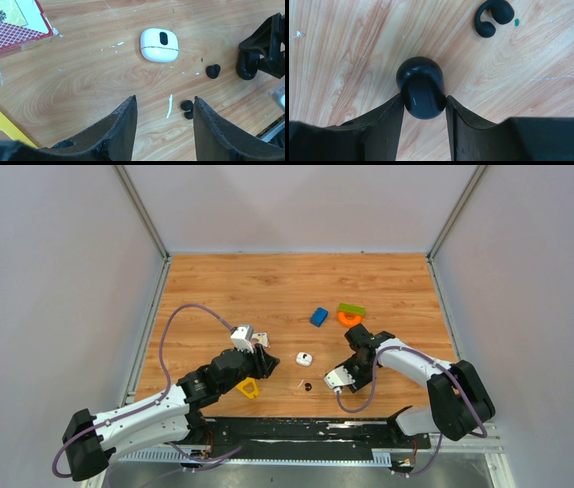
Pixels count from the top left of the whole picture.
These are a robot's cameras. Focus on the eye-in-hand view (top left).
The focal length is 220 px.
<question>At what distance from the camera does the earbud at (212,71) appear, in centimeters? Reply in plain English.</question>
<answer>In this image, the depth of the earbud at (212,71) is roughly 33.6cm.</answer>
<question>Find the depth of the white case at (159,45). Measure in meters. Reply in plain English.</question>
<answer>Seen from the camera, the white case at (159,45) lies at a depth of 0.288m.</answer>
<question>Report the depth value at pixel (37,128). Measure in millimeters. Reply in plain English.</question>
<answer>The camera is separated from pixel (37,128) by 239mm.</answer>
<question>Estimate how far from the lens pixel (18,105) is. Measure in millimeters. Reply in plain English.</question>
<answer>The camera is separated from pixel (18,105) by 236mm.</answer>
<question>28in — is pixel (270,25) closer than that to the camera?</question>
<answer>Yes</answer>
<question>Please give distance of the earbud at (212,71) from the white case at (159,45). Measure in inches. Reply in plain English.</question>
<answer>Between the earbud at (212,71) and the white case at (159,45), the distance is 4.0in.</answer>
